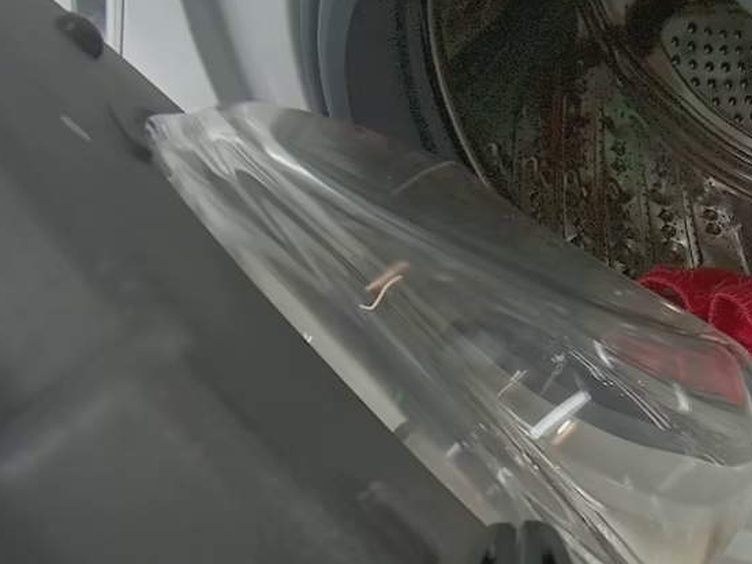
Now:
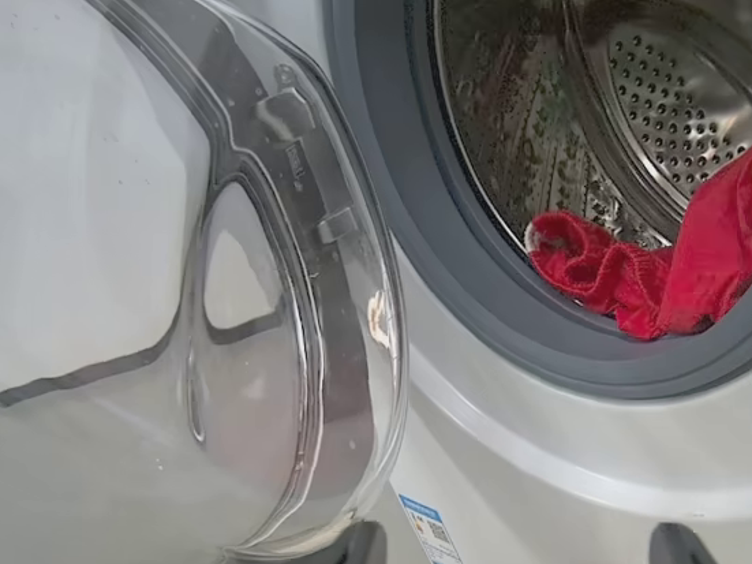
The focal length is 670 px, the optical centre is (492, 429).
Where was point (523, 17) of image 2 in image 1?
[565, 62]
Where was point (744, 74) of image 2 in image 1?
out of view
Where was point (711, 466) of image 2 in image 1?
out of view
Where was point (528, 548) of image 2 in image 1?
out of view
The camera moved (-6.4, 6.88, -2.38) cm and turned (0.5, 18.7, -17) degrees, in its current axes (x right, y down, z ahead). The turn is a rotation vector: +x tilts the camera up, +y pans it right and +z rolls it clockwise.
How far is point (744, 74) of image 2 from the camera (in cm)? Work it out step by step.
Same point in image 1: out of view, so can't triangulate
Depth by eye ~ 62.4 cm
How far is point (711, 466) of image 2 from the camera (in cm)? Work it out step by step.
Same point in image 1: out of view, so can't triangulate
Depth by eye ~ 41.2 cm
